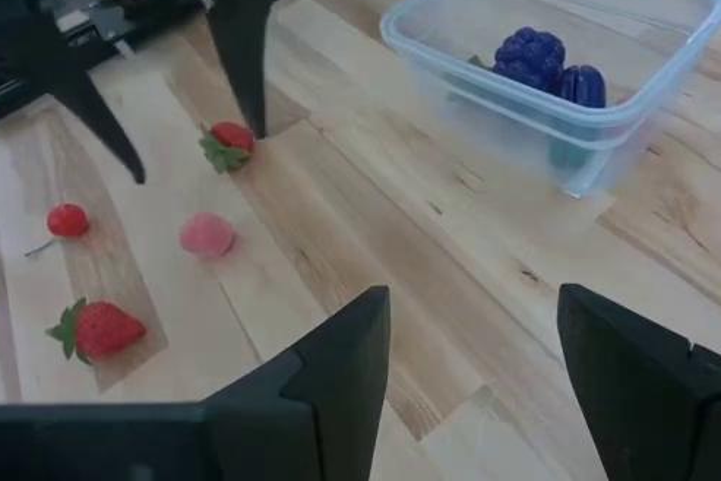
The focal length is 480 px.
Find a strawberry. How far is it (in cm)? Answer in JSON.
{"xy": [95, 332], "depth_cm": 28.0}
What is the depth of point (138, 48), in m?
0.532
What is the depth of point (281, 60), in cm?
45.5
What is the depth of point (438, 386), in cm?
24.3
